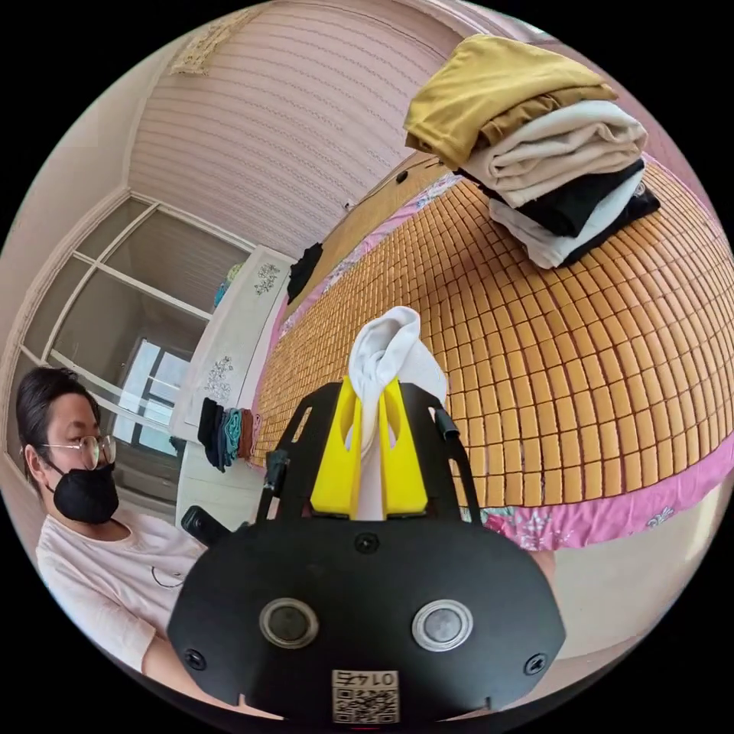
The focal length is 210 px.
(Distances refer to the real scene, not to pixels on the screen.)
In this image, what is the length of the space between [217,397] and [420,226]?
164.7 cm

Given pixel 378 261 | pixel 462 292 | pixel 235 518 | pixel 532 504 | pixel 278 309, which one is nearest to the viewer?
pixel 532 504

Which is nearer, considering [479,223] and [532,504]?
[532,504]

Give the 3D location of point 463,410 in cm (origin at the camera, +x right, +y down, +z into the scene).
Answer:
(14.6, 5.7, 30.5)

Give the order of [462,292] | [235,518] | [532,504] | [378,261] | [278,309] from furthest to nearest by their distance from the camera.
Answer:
1. [278,309]
2. [235,518]
3. [378,261]
4. [462,292]
5. [532,504]

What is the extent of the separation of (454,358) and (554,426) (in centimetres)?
19.4

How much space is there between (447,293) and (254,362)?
5.308 feet

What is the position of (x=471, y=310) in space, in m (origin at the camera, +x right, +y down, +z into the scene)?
(0.188, -0.116, 0.353)

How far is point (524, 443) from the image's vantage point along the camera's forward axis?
0.723 feet

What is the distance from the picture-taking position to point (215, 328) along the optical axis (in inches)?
57.55

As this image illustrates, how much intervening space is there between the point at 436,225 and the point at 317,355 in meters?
0.621

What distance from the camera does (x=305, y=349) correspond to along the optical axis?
0.954 metres

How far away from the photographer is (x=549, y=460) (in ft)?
0.618

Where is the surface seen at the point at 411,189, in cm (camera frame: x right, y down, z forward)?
(21.2, -89.2, 79.5)

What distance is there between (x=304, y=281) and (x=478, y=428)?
1.700 m

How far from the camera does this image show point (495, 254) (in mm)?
342

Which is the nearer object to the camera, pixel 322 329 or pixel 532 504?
pixel 532 504

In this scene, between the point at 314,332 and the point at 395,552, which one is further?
the point at 314,332

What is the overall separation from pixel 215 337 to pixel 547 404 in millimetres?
1936

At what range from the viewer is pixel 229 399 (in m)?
1.415

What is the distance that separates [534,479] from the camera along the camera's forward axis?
19.4 centimetres

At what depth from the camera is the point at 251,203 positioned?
144.4cm

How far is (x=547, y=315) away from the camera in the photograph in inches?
9.52
